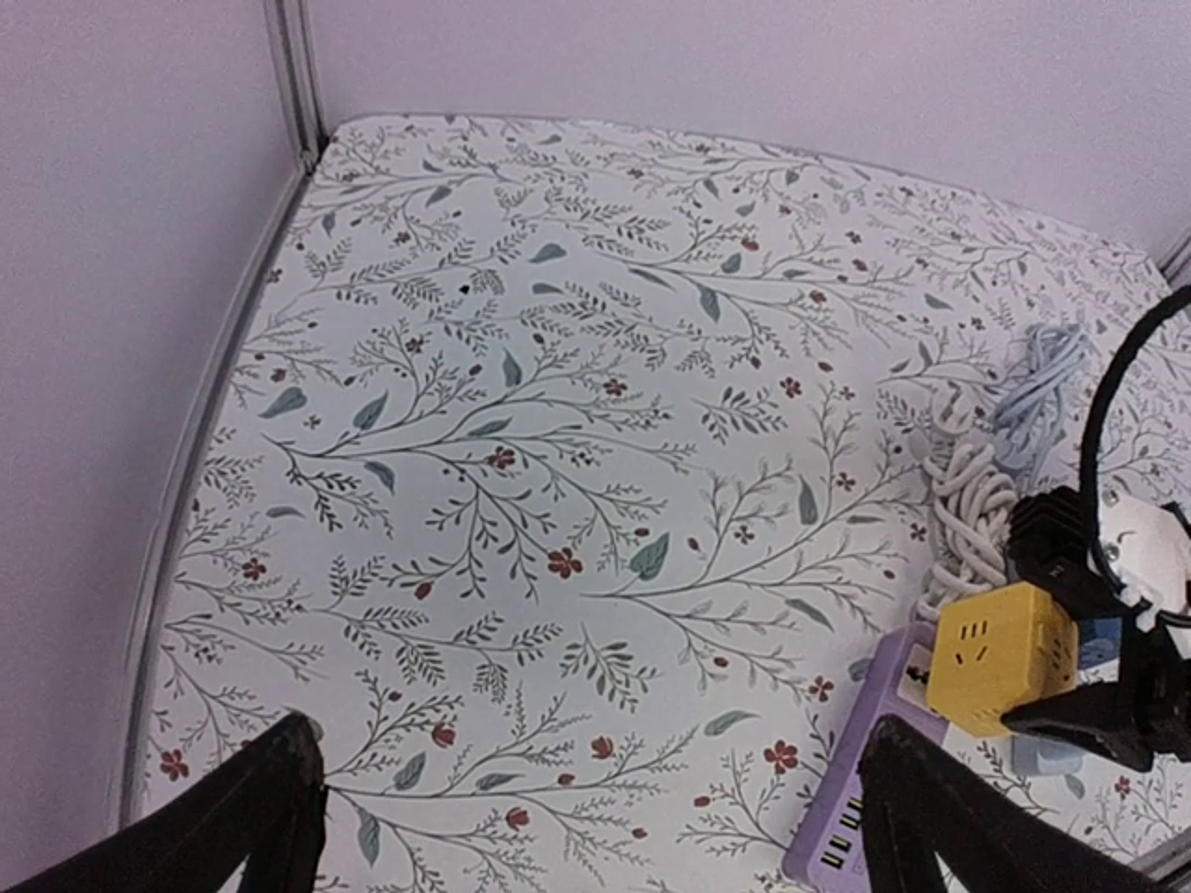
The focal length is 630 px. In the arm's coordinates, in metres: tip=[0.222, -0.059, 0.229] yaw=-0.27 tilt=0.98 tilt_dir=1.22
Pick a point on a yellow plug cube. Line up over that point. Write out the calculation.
Yellow plug cube: pixel (1007, 646)
Going straight down, the gripper lands at: (537, 775)
Gap right in the image ≈ 0.211 m
Gap up in the image ≈ 0.038 m
Image right, in the arm's axes = (cos(yaw), sin(yaw)) = (cos(-0.27), sin(-0.27)) = (0.964, -0.267)
Image up, in the arm's axes = (-sin(yaw), cos(yaw)) = (0.267, 0.964)
Move = gap right × image right + gap up × image up = 0.211 × (0.964, -0.267) + 0.038 × (0.267, 0.964) = (0.214, -0.020) m
Target = tip + move = (0.222, -0.059) + (0.214, -0.020) = (0.436, -0.079) m
Length of the move = √(0.214² + (-0.020)²) = 0.215 m
Lined up before moving (within 0.02 m)? 0.215 ≥ 0.02, so no
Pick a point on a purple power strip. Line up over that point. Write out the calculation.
Purple power strip: pixel (825, 856)
Going straight down, the gripper lands at: (537, 775)
Gap right in the image ≈ 0.139 m
Gap up in the image ≈ -0.051 m
Image right, in the arm's axes = (cos(yaw), sin(yaw)) = (cos(-0.27), sin(-0.27)) = (0.964, -0.267)
Image up, in the arm's axes = (-sin(yaw), cos(yaw)) = (0.267, 0.964)
Move = gap right × image right + gap up × image up = 0.139 × (0.964, -0.267) + (-0.051) × (0.267, 0.964) = (0.120, -0.086) m
Target = tip + move = (0.222, -0.059) + (0.120, -0.086) = (0.342, -0.145) m
Length of the move = √(0.120² + (-0.086)²) = 0.148 m
Lined up before moving (within 0.02 m)? 0.148 ≥ 0.02, so no
